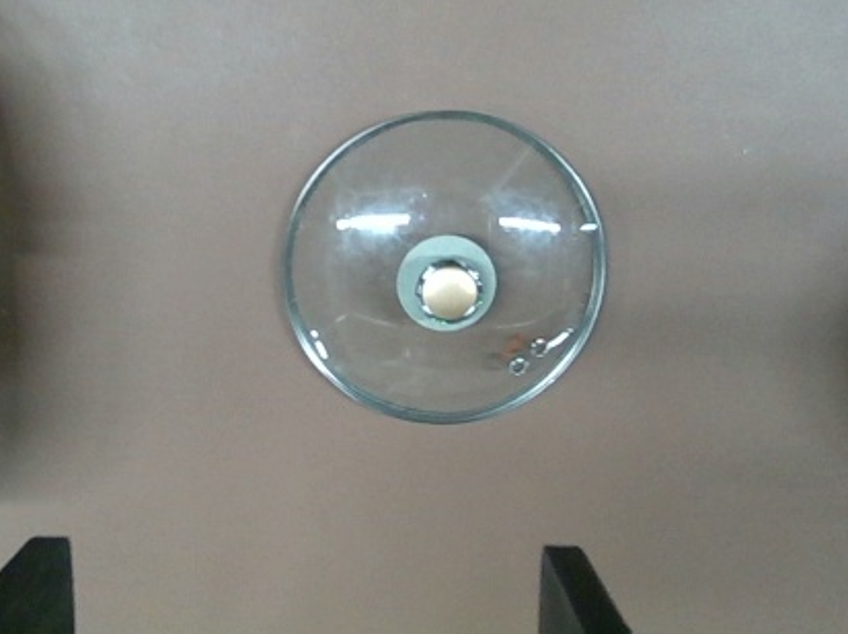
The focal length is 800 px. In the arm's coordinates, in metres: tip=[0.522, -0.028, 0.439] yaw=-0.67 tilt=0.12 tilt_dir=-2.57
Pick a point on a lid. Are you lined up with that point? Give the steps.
Lid: pixel (444, 263)
Going straight down, the gripper lands at: (366, 249)
Offset right in the image: about 0.055 m
Offset up in the image: about -0.002 m
Image right, in the arm's axes = (cos(yaw), sin(yaw)) = (cos(-0.67), sin(-0.67)) = (0.784, -0.621)
Image up, in the arm's axes = (-sin(yaw), cos(yaw)) = (0.621, 0.784)
Move = offset right * image right + offset up * image up = 0.055 * (0.784, -0.621) + (-0.002) * (0.621, 0.784) = (0.042, -0.036) m
Goal = tip + move = (0.522, -0.028) + (0.042, -0.036) = (0.564, -0.064) m
Length of the move = sqrt(0.042^2 + (-0.036)^2) = 0.055 m
Lined up (within 0.02 m)? 0.055 >= 0.02, so no
